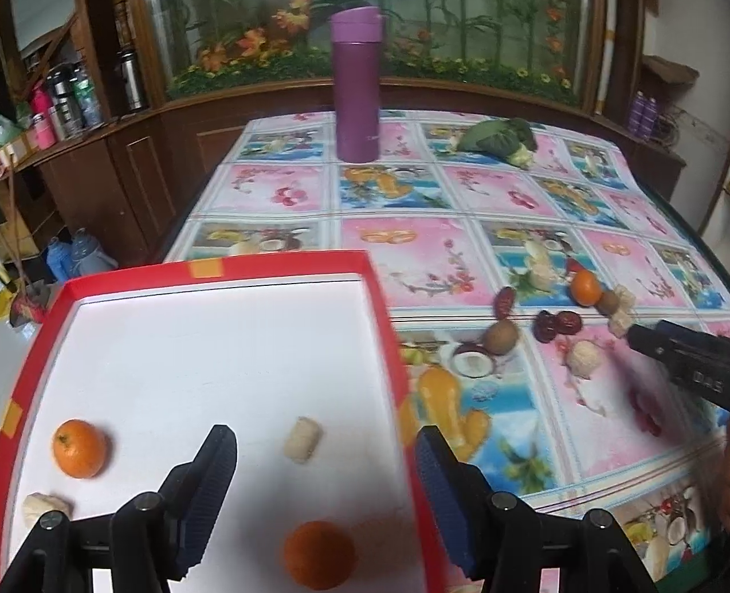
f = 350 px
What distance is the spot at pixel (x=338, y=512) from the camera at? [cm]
It's 15.3 cm away.
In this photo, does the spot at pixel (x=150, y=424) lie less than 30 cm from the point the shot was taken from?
yep
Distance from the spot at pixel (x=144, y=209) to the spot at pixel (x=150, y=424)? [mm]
Straight line: 1439 mm.
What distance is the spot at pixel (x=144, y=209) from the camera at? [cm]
It's about 127.3 cm away.
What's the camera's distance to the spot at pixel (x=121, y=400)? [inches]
Roughly 7.1 in from the viewpoint.
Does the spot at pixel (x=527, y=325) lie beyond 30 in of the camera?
nope
